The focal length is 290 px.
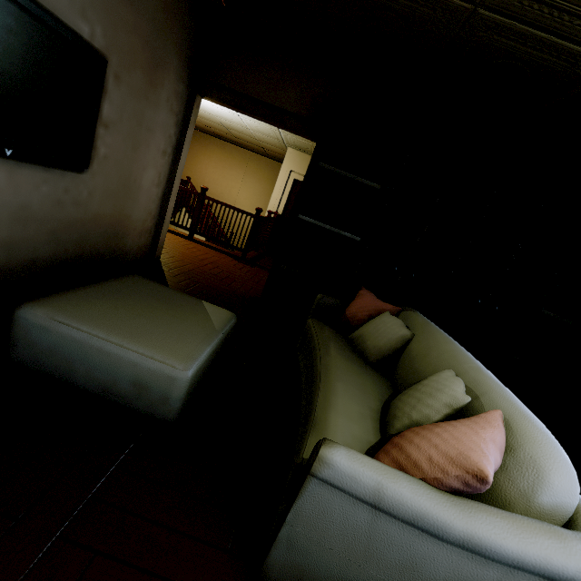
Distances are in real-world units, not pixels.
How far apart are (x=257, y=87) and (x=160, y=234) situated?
213 centimetres

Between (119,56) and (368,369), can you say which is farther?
(119,56)

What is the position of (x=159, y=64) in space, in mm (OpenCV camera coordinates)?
(-1241, -2143, 2748)

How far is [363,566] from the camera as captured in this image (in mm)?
869

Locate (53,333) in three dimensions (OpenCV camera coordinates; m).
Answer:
(-1.15, 0.21, 1.41)

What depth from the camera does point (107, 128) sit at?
246cm

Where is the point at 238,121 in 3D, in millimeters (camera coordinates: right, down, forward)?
(-1291, -4187, 7184)

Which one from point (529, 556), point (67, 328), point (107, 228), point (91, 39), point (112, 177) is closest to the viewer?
point (529, 556)

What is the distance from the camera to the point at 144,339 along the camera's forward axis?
151 centimetres

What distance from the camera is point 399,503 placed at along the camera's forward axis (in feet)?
2.55

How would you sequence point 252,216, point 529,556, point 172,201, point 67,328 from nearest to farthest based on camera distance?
1. point 529,556
2. point 67,328
3. point 172,201
4. point 252,216

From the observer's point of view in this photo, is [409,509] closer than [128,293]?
Yes

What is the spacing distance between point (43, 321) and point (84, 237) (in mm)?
1574

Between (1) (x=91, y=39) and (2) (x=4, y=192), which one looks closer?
(2) (x=4, y=192)

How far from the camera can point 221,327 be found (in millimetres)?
1967

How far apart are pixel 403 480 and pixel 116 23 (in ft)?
10.8

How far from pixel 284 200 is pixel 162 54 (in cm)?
554

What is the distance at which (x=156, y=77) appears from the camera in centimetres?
278

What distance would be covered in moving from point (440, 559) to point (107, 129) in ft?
10.9

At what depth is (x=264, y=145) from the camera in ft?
29.6

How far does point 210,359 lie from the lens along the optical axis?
5.74ft

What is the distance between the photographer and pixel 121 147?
8.80 ft

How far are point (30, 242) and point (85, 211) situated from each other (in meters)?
0.54
